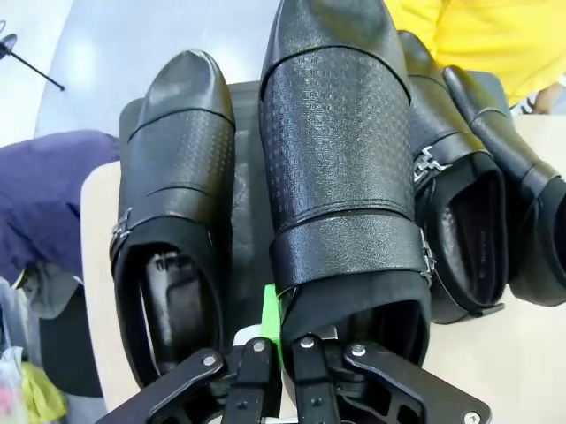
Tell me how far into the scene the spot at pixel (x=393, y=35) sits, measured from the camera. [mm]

148 mm

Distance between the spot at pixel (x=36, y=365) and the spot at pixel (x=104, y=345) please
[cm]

116.7 cm

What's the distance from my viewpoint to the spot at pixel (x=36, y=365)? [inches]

37.3 in

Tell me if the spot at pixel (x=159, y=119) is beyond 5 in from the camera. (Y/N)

Y

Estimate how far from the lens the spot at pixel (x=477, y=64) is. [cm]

44.6 cm

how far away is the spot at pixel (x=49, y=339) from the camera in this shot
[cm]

70.8 cm

